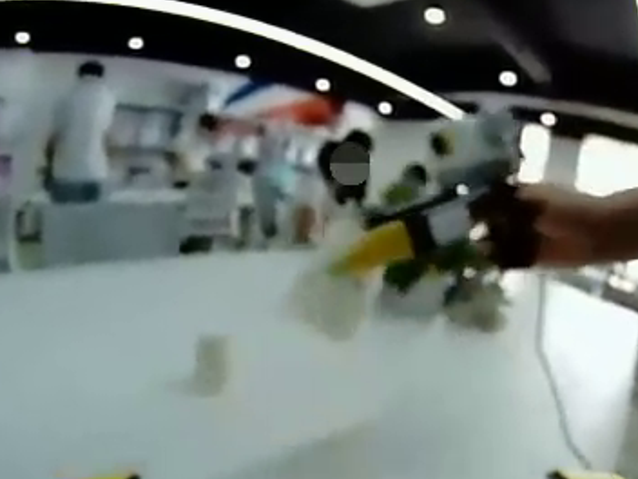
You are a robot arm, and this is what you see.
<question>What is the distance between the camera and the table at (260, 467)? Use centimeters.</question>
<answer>It's 33.8 cm away.</answer>
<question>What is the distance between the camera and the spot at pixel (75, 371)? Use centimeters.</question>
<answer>It's 44.4 cm away.</answer>
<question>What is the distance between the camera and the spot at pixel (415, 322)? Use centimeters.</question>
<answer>It's 85.5 cm away.</answer>
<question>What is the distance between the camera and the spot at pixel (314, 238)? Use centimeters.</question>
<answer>It's 208.6 cm away.</answer>
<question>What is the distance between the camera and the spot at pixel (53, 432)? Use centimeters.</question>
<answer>It's 31.3 cm away.</answer>
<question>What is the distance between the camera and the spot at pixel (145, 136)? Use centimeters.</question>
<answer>It's 456.8 cm away.</answer>
